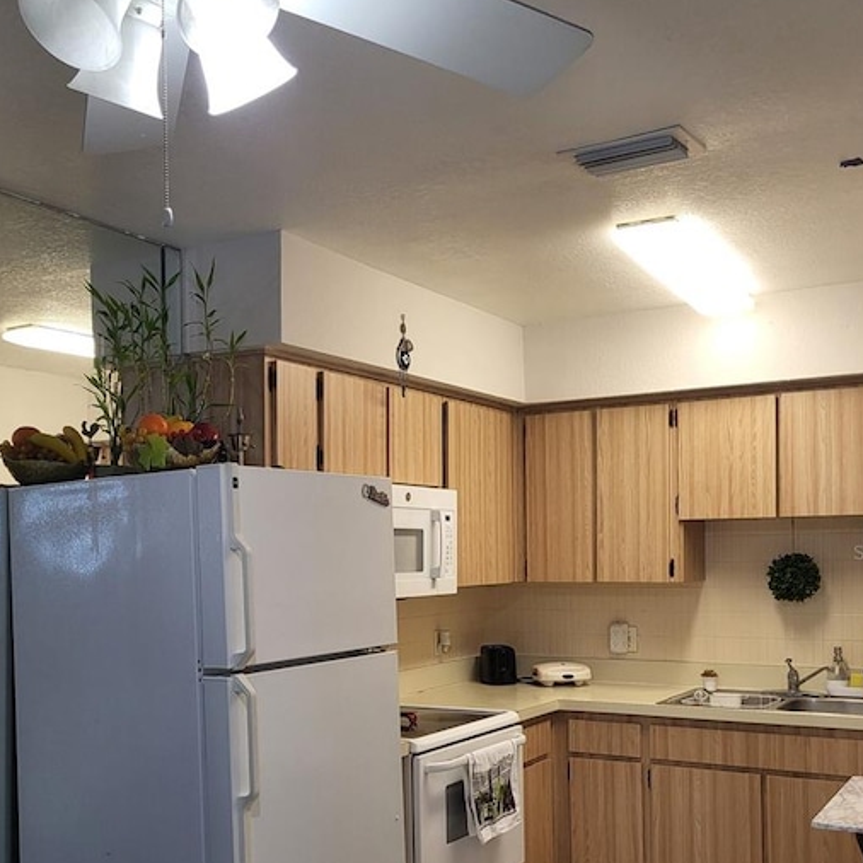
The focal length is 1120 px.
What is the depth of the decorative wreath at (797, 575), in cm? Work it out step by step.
Edge pixels: (766, 578), (822, 578)
Physical size ≈ 22.9 cm
Size in the image = 822 - 766 = 56 px
Distance from the camera = focal length · physical size / size in the image = 1120 · 22.9 / 56 = 458.0 cm
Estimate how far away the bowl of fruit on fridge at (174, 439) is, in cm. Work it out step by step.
Edge pixels: (121, 450), (222, 439)
Physical size ≈ 25.5 cm
Size in the image = √((222 - 121)² + (450 - 439)²) = 102 px
Distance from the camera = focal length · physical size / size in the image = 1120 · 25.5 / 102 = 280.0 cm
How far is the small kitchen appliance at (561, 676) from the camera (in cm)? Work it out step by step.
Edge pixels: (531, 674), (592, 673)
Physical size ≈ 26.3 cm
Size in the image = √((592 - 531)² + (674 - 673)²) = 61 px
Distance from the camera = focal length · physical size / size in the image = 1120 · 26.3 / 61 = 482.9 cm
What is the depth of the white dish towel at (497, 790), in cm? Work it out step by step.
Edge pixels: (494, 744), (491, 840)
Physical size ≈ 32.7 cm
Size in the image = √((494 - 491)² + (840 - 744)²) = 96 px
Distance from the camera = focal length · physical size / size in the image = 1120 · 32.7 / 96 = 381.5 cm
